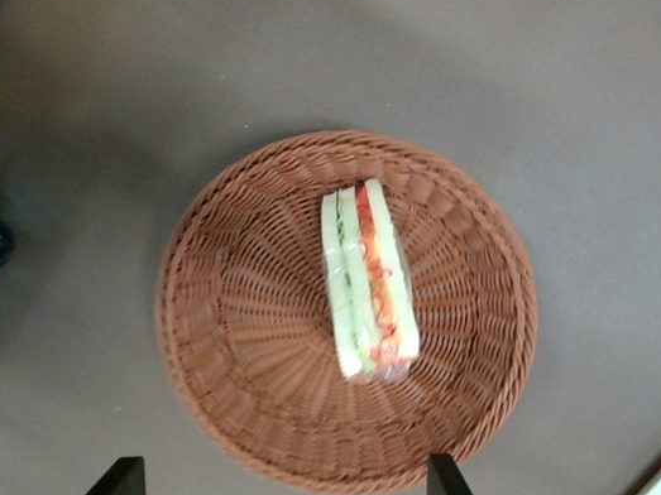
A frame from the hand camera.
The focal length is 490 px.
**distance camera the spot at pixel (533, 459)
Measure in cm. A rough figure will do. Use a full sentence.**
The estimated depth of the spot at pixel (533, 459) from the camera is 43 cm.

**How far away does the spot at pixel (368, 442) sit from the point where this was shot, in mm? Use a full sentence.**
The distance from the camera to the spot at pixel (368, 442) is 422 mm.

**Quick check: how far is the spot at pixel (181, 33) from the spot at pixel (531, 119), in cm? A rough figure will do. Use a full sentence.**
A straight line from the spot at pixel (181, 33) to the spot at pixel (531, 119) would be 29 cm long.

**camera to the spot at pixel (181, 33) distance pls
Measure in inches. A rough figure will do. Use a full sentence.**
The estimated depth of the spot at pixel (181, 33) from the camera is 16 in.

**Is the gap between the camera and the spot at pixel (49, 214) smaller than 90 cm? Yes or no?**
Yes

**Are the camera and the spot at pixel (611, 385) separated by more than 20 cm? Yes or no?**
Yes

